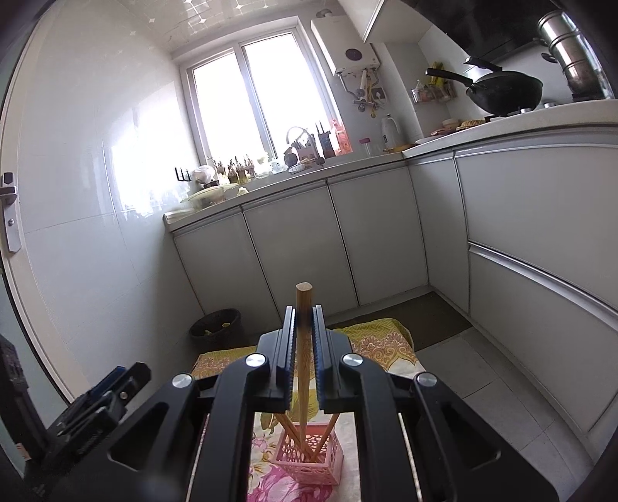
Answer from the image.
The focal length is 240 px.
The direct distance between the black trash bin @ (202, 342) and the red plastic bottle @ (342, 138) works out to 147.7 centimetres.
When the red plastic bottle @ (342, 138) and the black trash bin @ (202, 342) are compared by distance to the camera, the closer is the black trash bin.
